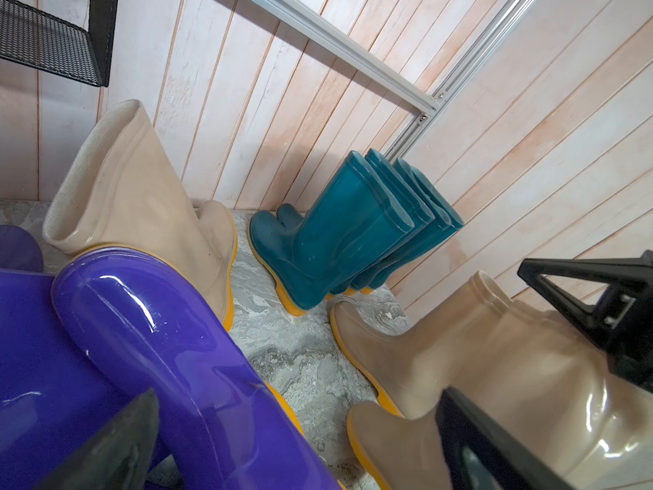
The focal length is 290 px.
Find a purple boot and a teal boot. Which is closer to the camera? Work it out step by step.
Purple boot: at (143, 324), depth ~ 20.3 cm
Teal boot: at (354, 224), depth ~ 45.8 cm
Depths: 20.3 < 45.8
Answer: purple boot
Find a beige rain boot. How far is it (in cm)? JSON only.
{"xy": [120, 203], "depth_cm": 22.6}
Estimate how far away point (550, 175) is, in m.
0.602
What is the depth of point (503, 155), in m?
0.656
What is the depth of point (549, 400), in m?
0.294
